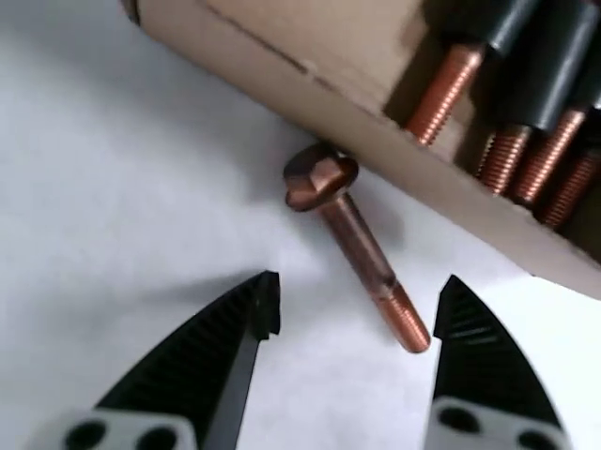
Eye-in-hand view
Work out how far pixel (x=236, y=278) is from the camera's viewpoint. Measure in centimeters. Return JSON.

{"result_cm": 13.0}

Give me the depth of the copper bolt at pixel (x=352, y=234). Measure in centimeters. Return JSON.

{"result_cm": 12.7}

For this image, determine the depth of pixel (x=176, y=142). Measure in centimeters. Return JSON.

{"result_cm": 11.8}

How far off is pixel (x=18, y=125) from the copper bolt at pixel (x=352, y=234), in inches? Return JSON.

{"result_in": 3.6}

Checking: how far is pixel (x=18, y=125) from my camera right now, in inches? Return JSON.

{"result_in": 4.2}

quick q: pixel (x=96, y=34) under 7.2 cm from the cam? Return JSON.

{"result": false}

